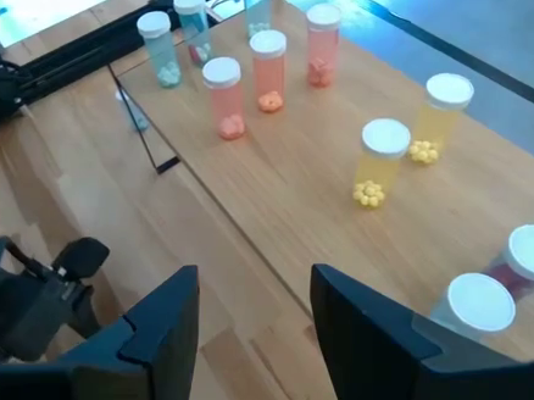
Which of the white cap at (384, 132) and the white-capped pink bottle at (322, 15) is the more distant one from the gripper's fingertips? white-capped pink bottle
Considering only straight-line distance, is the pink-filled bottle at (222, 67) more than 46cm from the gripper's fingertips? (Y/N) N
